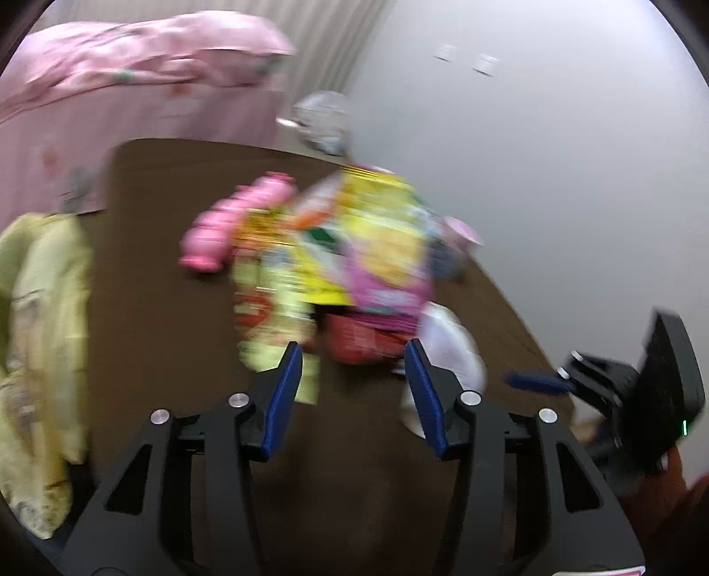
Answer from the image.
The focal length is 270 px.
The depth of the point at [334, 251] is 0.196 m.
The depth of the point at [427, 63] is 1.007 m.
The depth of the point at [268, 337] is 0.154 m.
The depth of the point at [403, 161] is 1.243 m.
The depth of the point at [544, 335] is 0.666 m.
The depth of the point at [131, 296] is 0.136 m.
